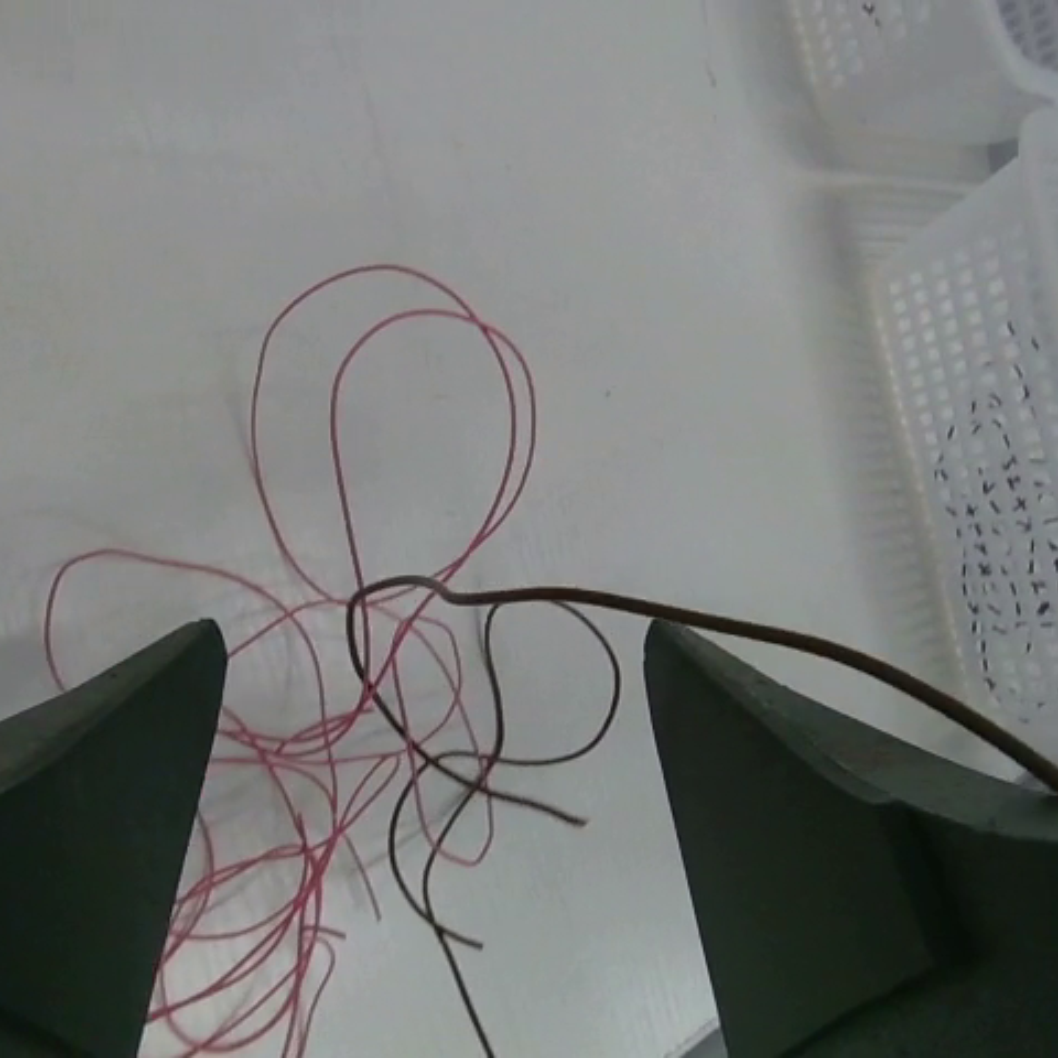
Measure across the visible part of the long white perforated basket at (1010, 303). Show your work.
Real size ≈ 27.8 cm
Edge pixels: (1006, 168), (1006, 715)
Size in pixels = 715 − 168 = 547 px
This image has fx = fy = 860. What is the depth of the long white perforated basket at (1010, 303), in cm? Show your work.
Depth = focal length × real size ÷ size in pixels = 860 × 27.8 ÷ 547 = 43.7 cm
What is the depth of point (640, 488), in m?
0.37
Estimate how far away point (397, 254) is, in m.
0.32
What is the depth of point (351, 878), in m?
0.28
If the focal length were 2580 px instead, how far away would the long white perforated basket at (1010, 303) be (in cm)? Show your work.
Depth = focal length × real size ÷ size in pixels = 2580 × 27.8 ÷ 547 = 131.1 cm
